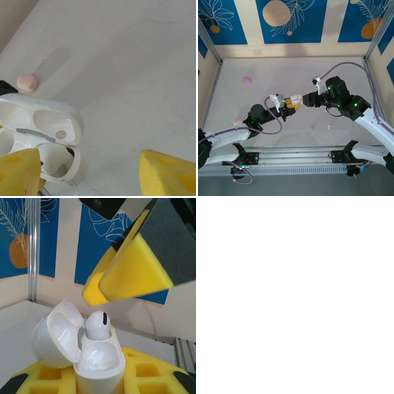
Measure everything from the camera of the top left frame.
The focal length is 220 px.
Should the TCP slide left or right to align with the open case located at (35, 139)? Left
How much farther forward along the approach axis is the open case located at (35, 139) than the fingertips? Approx. 0.9 in
